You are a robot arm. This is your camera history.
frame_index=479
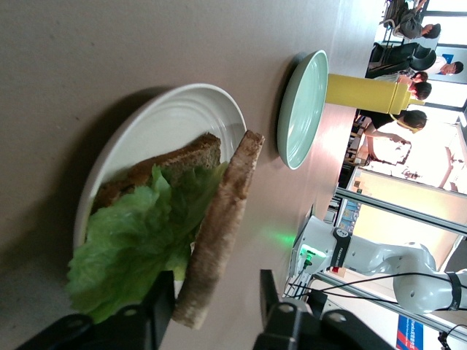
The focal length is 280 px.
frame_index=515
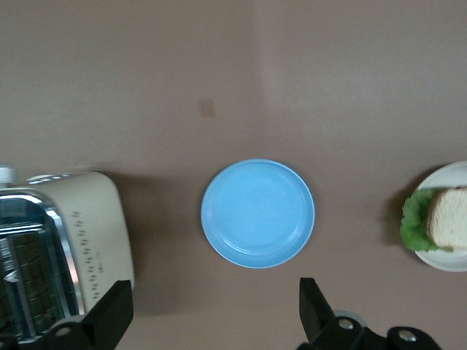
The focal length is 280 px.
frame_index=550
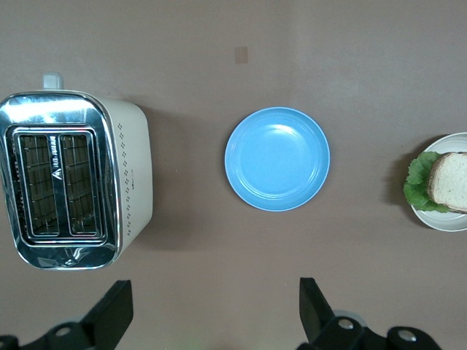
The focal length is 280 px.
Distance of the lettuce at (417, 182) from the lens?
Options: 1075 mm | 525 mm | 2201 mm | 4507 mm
525 mm
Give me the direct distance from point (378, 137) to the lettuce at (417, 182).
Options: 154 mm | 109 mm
109 mm
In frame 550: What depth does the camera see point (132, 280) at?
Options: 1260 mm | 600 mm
600 mm
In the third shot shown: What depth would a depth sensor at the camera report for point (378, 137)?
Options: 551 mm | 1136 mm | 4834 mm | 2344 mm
551 mm
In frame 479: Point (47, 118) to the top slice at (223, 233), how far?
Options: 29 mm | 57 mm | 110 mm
110 mm
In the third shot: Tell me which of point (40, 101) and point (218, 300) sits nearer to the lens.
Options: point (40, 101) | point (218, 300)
point (40, 101)
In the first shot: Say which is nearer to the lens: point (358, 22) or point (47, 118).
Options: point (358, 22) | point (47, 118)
point (47, 118)
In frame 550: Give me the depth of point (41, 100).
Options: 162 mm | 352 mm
352 mm
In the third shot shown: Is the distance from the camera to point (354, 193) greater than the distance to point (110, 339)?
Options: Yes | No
Yes
